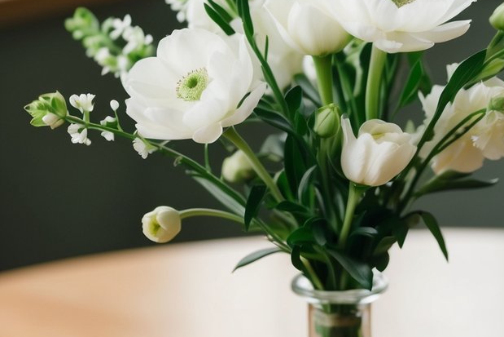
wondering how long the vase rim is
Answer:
4.2 cm
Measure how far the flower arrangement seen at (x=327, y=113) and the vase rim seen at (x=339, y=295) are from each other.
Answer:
10.4 cm
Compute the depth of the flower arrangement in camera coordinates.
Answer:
84.5 cm
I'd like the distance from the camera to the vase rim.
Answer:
90.6 cm
